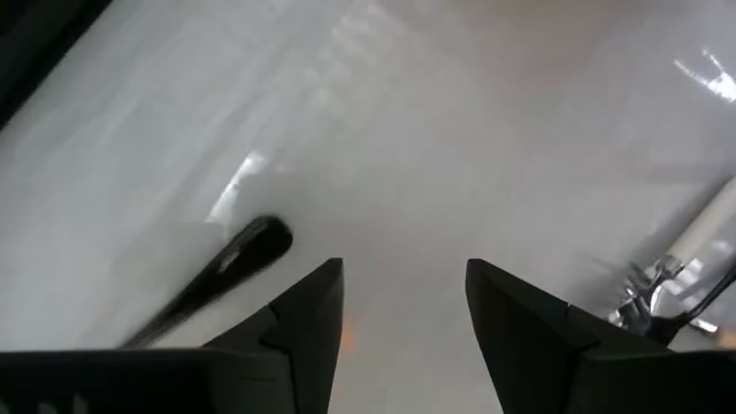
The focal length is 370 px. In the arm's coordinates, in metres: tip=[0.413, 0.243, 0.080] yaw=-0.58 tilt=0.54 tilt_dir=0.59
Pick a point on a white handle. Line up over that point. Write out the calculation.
White handle: pixel (683, 248)
Where the gripper would land: (358, 272)
Gap right in the picture ~ 0.206 m
Gap up in the picture ~ 0.013 m
Picture right, in the arm's axes = (cos(yaw), sin(yaw)) = (cos(-0.58), sin(-0.58)) = (0.836, -0.548)
Picture up, in the arm's axes = (-sin(yaw), cos(yaw)) = (0.548, 0.836)
Move = gap right * picture right + gap up * picture up = 0.206 * (0.836, -0.548) + 0.013 * (0.548, 0.836) = (0.179, -0.102) m
New position = tip + move = (0.413, 0.243) + (0.179, -0.102) = (0.592, 0.141) m
Length of the move = sqrt(0.179**2 + (-0.102)**2) = 0.206 m
Lined up before the move (within 0.02 m)? 0.206 >= 0.02, so no
